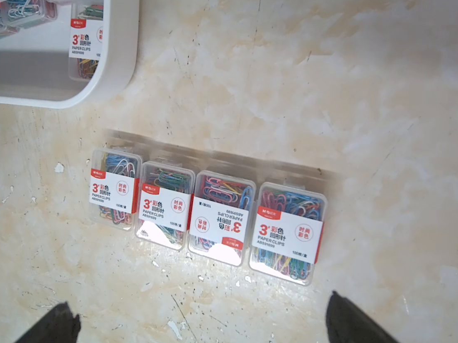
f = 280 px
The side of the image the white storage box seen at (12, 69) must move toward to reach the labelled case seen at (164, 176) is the right.
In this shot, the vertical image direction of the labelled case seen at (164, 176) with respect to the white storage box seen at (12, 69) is down.
